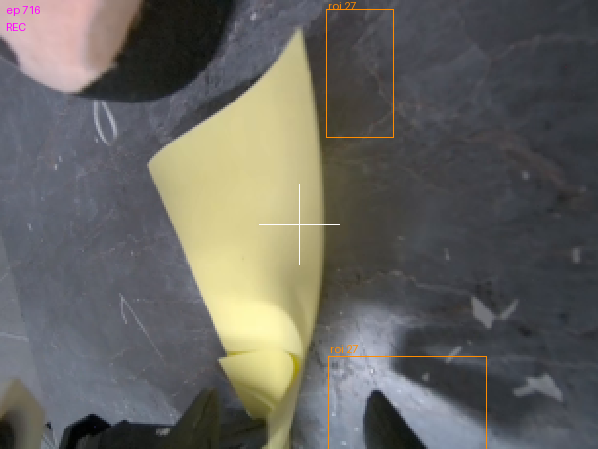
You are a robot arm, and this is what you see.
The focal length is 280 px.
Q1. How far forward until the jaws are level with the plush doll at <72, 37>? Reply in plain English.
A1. Looks like 22mm.

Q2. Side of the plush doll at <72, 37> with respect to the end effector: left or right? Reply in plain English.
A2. Left, as far as I can tell.

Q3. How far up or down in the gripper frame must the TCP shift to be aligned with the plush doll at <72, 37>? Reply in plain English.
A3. Go 100mm up.

